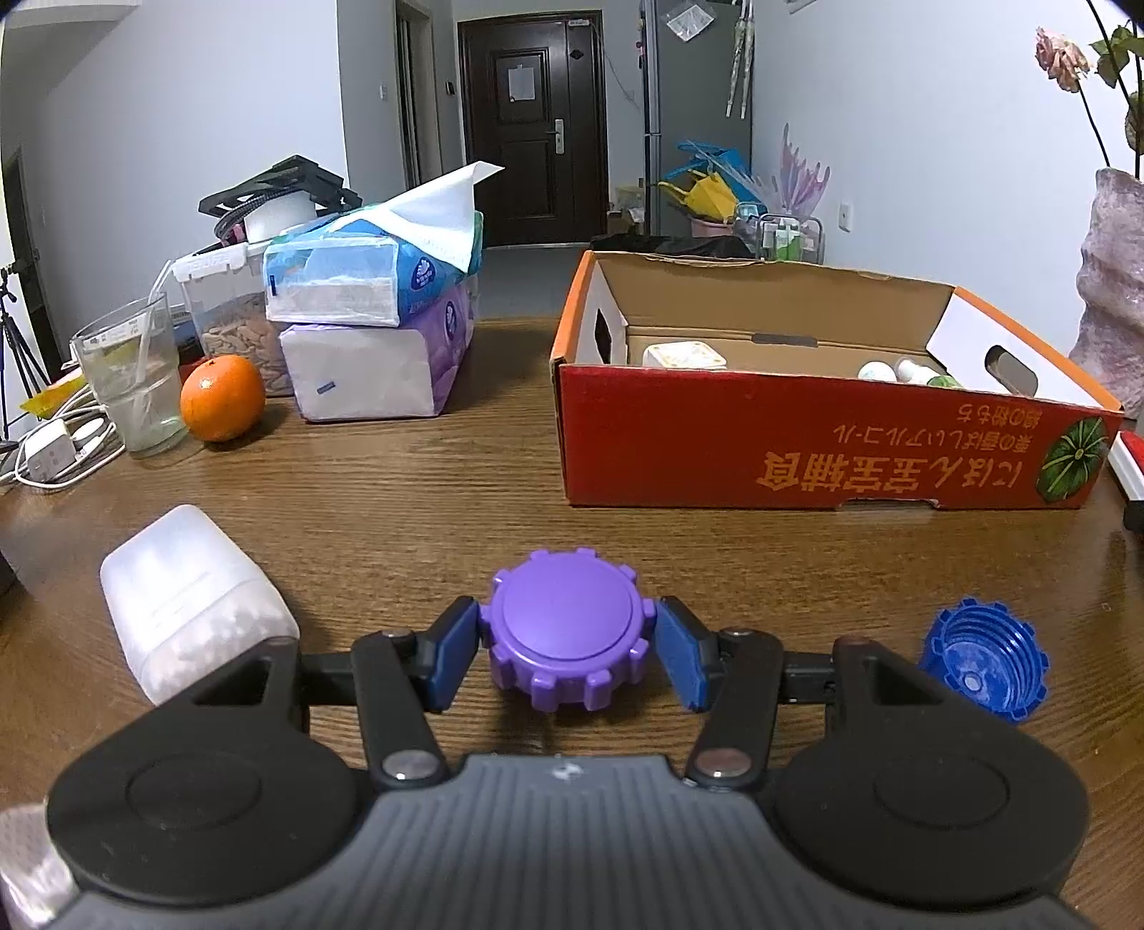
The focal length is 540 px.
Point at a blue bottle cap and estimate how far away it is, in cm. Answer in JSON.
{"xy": [986, 662], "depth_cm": 14.5}
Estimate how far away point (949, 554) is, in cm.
20.3
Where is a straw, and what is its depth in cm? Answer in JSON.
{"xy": [144, 346], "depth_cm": 28.6}
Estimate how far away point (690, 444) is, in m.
0.219
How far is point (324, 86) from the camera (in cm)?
179.5
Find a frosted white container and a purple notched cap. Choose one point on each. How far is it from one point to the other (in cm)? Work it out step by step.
Frosted white container: at (189, 609), depth ≈ 14.7 cm
Purple notched cap: at (567, 630), depth ≈ 13.9 cm
Gap across the image ≈ 13.1 cm
Depth gap = 14.7 − 13.9 = 0.8 cm
Distance = √(gap across the image² + depth gap²) = √(13.1² + 0.8²) = 13.1 cm
